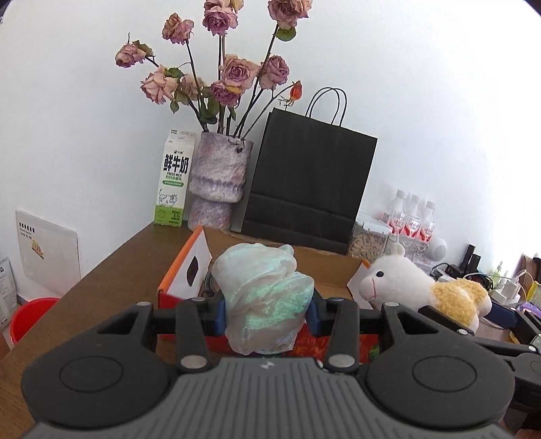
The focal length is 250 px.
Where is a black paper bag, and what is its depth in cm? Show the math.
Position in the image: (307, 182)
Edge pixels: (254, 170), (362, 196)
Size in pixels = √((362 - 254)² + (196 - 170)²) = 111 px
Actual size ≈ 24.5 cm
Depth = focal length × actual size / size in pixels = 250 × 24.5 / 111 = 55.2 cm
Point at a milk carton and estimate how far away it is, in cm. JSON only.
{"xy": [173, 180], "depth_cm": 54.6}
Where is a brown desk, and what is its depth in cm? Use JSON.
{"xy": [112, 270], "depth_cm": 34.5}
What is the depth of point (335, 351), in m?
0.063
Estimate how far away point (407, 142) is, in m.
0.614
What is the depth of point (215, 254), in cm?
45.4
